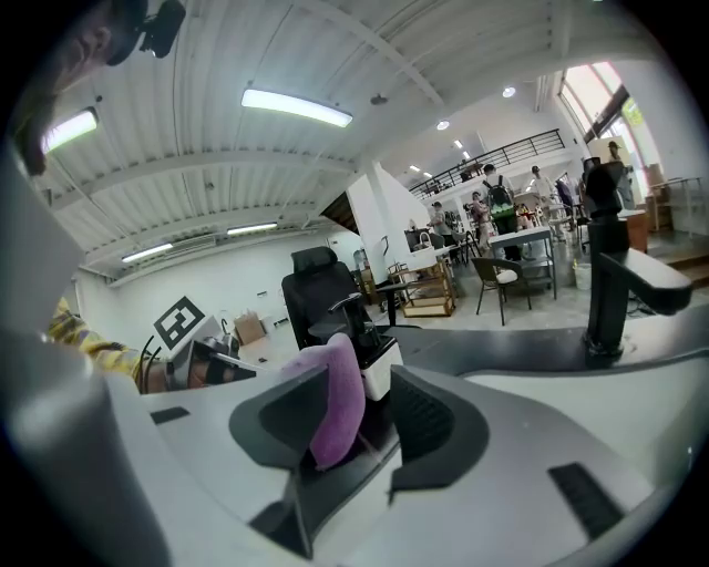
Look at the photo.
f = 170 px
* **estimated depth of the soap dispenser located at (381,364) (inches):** 7.6
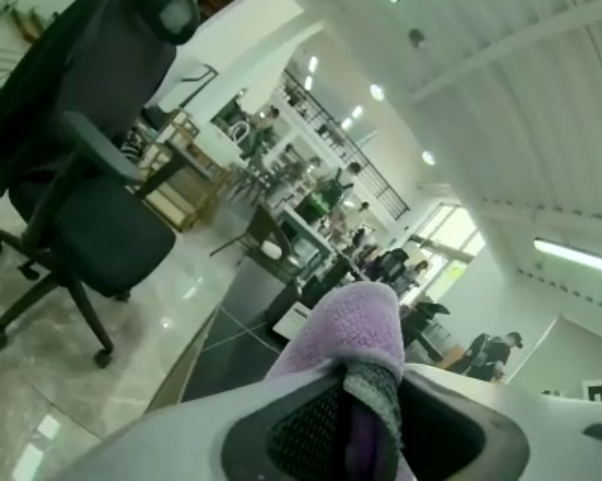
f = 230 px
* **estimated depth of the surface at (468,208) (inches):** 111.3
